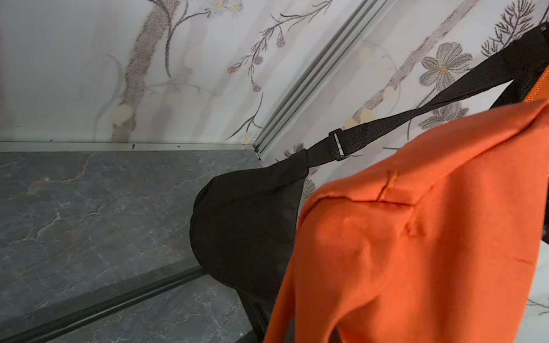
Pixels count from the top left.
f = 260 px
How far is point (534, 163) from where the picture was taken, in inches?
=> Point (534, 163) has a depth from the camera of 2.9 in.
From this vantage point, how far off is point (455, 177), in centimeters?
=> From the viewpoint of this photo, point (455, 177) is 7.7 cm away.
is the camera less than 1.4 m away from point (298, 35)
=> yep
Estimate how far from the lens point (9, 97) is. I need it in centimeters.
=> Point (9, 97) sits 43.1 cm from the camera.
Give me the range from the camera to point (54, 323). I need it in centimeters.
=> From the viewpoint of this photo, point (54, 323) is 35.4 cm away.
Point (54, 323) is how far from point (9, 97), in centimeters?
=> The straight-line distance between point (9, 97) and point (54, 323) is 29.8 cm.
